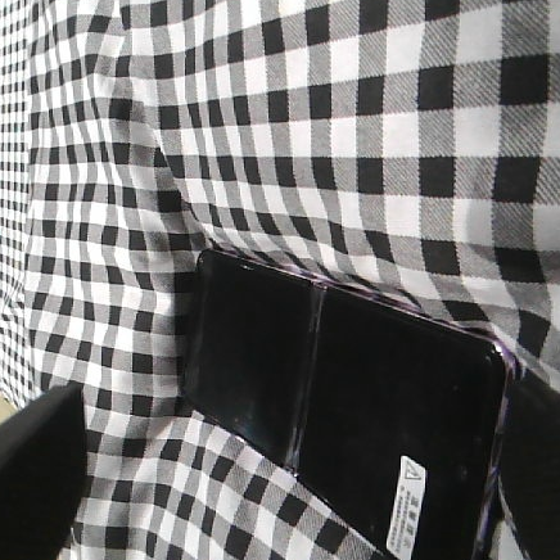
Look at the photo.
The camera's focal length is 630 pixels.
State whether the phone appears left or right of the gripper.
Confirmed: right.
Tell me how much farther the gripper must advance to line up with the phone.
Approximately 6.6 cm.
